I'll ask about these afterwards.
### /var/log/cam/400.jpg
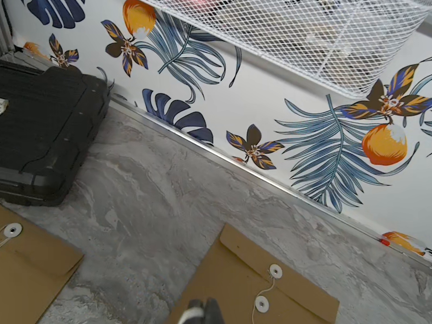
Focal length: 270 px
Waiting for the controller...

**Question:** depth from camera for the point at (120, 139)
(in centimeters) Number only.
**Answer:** 60.2

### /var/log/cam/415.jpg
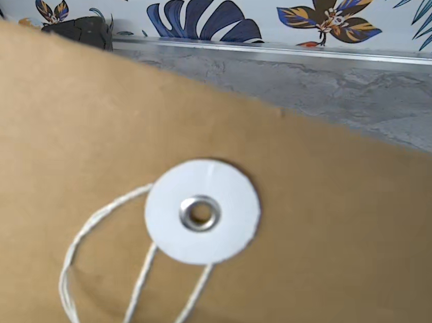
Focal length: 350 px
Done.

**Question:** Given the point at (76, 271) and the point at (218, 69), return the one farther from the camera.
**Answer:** point at (218, 69)

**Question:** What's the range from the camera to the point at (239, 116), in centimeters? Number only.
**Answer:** 7.1

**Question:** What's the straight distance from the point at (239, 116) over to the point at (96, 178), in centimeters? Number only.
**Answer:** 3.2

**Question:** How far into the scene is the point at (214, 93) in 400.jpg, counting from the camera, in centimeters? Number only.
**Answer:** 58.5

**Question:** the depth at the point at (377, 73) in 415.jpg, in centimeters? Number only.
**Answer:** 56.4

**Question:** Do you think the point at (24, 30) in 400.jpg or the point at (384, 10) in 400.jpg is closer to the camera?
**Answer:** point at (384, 10) in 400.jpg

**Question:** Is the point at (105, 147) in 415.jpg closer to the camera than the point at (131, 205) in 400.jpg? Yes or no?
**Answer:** yes

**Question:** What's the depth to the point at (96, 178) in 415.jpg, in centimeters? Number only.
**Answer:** 7.3

